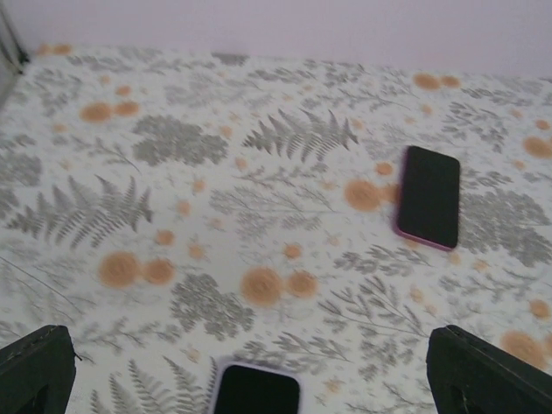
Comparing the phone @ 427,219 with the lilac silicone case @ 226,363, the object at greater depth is the phone.
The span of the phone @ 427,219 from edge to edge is 7 centimetres.
